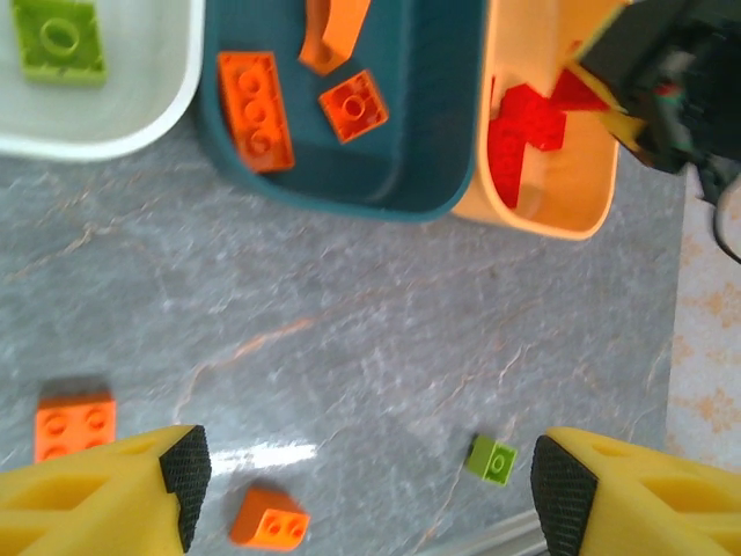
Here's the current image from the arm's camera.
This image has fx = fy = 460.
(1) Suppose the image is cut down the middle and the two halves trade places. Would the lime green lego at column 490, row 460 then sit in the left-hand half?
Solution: Yes.
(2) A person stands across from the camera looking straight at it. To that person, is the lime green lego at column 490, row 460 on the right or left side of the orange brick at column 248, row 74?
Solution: Left.
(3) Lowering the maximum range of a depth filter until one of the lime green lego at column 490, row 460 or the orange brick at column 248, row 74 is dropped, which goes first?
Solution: The lime green lego.
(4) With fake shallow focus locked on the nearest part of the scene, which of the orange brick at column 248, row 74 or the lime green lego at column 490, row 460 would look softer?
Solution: The lime green lego.
